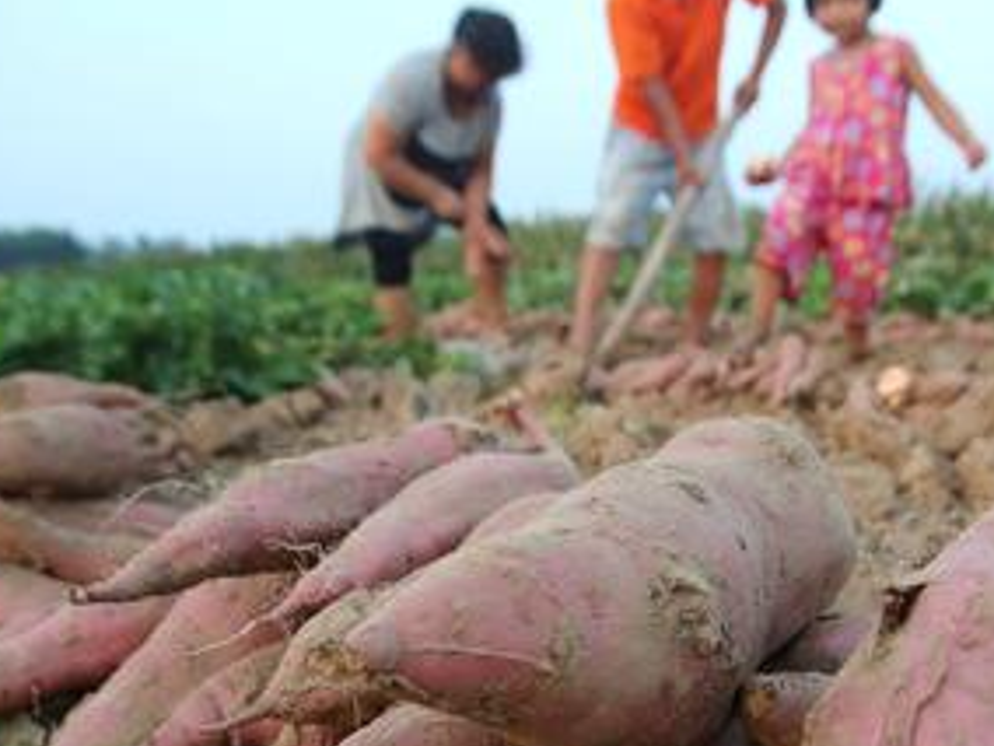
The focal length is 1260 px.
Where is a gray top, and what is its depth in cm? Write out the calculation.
Position in the image: (411, 124)
Edges: (344, 232), (446, 50)
Apparent span = √((446 - 344)² + (232 - 50)²) = 209 px
True span ≈ 61.3 cm
Distance from the camera = focal length × true span / apparent span = 1260 × 61.3 / 209 = 369.6 cm
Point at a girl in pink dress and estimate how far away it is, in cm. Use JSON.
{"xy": [848, 152], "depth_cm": 324.8}
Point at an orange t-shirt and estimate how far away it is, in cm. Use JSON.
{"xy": [680, 29], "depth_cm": 343.5}
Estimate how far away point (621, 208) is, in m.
3.663
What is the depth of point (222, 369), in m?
2.652
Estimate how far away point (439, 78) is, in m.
3.631
